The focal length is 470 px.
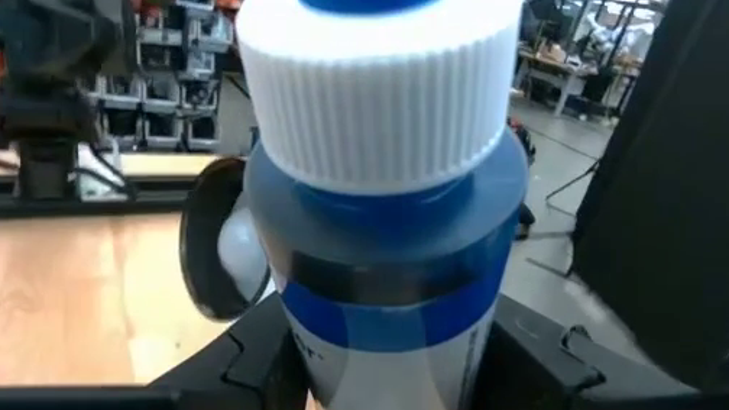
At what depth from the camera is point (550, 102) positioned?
19.180 feet

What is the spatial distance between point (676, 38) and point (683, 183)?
0.67 m

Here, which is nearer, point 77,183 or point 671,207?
point 77,183

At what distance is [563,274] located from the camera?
8.433 feet

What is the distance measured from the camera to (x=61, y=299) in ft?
1.30

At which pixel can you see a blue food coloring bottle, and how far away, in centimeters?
[379, 165], 4.6 centimeters

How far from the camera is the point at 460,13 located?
4.4cm

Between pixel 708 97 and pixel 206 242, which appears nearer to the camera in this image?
pixel 206 242

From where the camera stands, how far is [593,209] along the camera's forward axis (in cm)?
268.6

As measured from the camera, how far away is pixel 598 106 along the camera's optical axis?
536.1 cm

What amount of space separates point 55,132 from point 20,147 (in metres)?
0.04

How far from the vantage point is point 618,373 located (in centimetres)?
6.4

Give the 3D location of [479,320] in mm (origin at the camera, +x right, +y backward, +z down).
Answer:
(15, -64, 16)

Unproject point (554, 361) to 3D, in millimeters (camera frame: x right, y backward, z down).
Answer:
(27, -67, 22)

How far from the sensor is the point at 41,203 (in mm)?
487

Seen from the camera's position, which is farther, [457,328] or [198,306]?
[198,306]

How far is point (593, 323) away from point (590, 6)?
13.232 ft

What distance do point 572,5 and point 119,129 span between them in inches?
189.86
